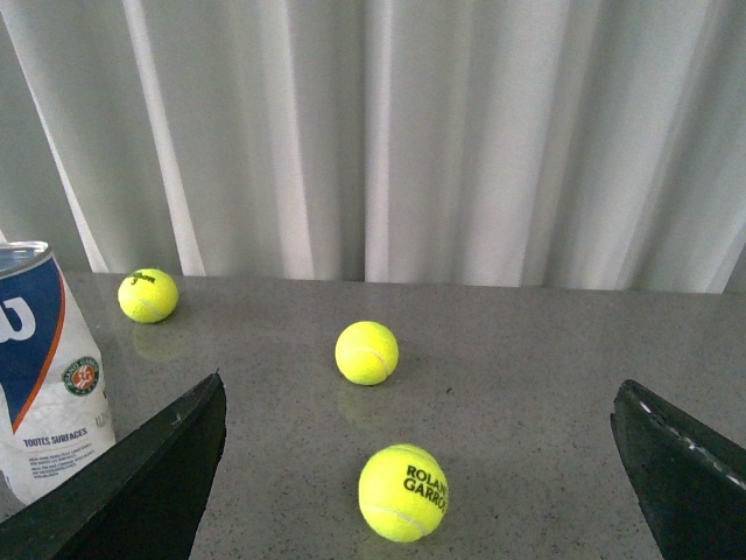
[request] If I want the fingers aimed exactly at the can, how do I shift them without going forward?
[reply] 23.0 cm to the left and 17.0 cm down should do it.
